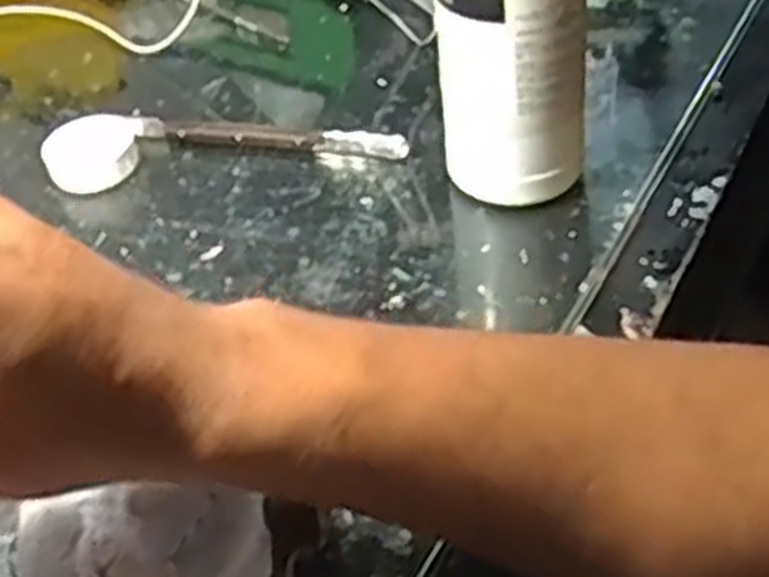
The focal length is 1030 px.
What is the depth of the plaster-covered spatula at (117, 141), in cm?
54.3
